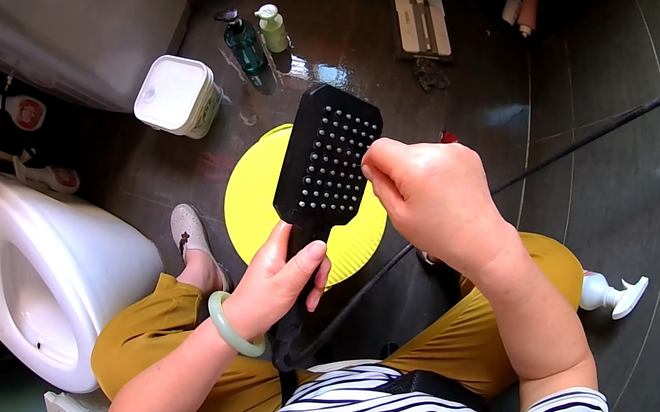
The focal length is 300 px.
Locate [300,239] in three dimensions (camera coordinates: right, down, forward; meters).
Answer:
(-0.027, 0.030, 0.263)

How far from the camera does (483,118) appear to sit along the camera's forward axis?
73.7cm

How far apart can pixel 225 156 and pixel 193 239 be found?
22.7 centimetres

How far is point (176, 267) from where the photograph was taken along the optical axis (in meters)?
0.70

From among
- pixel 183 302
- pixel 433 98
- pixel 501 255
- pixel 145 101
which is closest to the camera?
pixel 501 255

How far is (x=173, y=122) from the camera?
56.3 centimetres

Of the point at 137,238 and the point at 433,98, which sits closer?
the point at 137,238

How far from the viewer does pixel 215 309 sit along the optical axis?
0.797ft

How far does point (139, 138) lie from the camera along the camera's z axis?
688 millimetres

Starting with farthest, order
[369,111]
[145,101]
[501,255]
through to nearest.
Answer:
[145,101] > [369,111] > [501,255]

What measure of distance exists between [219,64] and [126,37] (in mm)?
285

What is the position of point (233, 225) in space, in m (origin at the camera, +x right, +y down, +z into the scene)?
(-0.153, 0.033, 0.453)

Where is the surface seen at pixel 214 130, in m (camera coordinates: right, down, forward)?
(-0.300, -0.191, 0.705)

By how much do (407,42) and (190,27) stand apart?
0.65 meters

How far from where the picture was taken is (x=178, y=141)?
0.70 meters

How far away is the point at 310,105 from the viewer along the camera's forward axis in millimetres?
219

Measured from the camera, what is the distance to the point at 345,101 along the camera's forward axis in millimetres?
234

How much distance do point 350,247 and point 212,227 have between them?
1.381 ft

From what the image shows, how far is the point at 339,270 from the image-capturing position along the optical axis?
17.84 inches

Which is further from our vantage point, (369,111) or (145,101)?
(145,101)

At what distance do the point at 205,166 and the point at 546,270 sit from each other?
2.428 ft

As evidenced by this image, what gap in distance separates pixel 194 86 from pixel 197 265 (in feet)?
1.29

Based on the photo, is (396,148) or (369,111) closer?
(396,148)
